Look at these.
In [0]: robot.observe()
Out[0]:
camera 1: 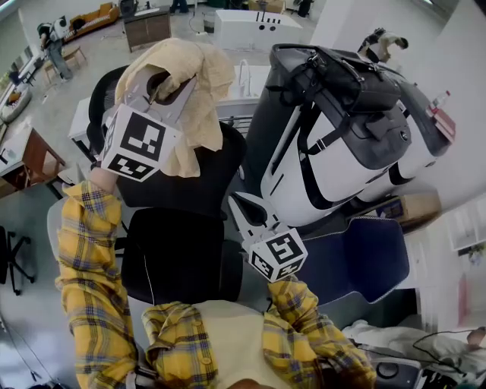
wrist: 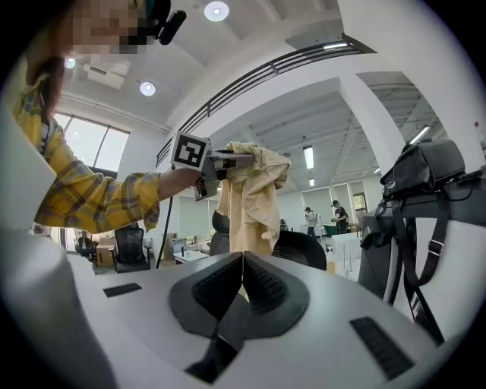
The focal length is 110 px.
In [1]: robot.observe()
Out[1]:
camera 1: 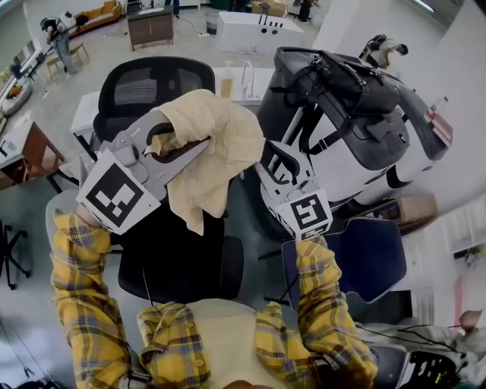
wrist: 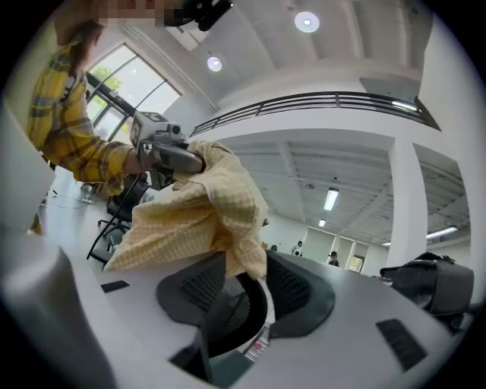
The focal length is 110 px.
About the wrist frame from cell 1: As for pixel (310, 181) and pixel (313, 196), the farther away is pixel (313, 196).
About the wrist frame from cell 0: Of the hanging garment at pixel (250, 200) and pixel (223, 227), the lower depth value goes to the hanging garment at pixel (250, 200).
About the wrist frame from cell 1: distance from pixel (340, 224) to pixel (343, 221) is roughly 28cm
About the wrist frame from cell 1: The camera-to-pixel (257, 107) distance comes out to 229cm.
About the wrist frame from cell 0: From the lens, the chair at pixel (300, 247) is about 23cm away.
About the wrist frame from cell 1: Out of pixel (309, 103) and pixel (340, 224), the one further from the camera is pixel (340, 224).
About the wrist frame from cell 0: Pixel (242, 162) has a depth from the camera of 26cm.
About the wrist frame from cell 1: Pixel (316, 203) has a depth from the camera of 335cm.
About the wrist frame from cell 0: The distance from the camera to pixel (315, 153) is 267cm.
